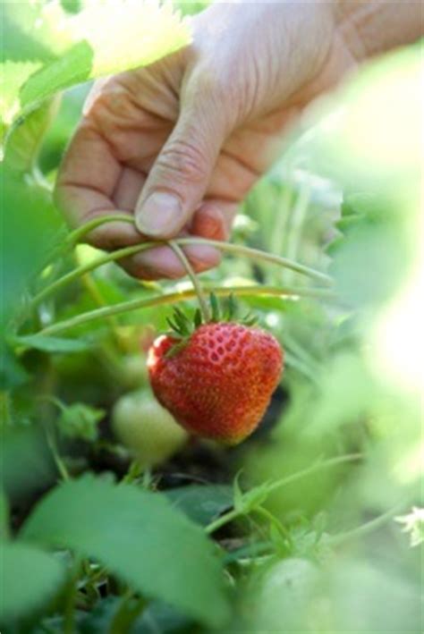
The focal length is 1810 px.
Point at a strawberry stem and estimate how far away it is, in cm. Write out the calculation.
Location: (182, 298)
Endpoints: (39, 333), (332, 292)
Span in the image = sqrt((332 - 39)^2 + (333 - 292)^2) = 296 px
Actual span ≈ 11.7 cm
Depth = focal length * actual span / span in the image = 1810 * 11.7 / 296 = 71.5 cm
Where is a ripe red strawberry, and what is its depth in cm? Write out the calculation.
Location: (217, 378)
Endpoints: (151, 382), (280, 373)
Span in the image = sqrt((280 - 151)^2 + (382 - 373)^2) = 129 px
Actual span ≈ 5.0 cm
Depth = focal length * actual span / span in the image = 1810 * 5.0 / 129 = 70.2 cm
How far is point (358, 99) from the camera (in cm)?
40.5
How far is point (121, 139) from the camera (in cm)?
87.6
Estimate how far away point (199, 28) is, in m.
0.817
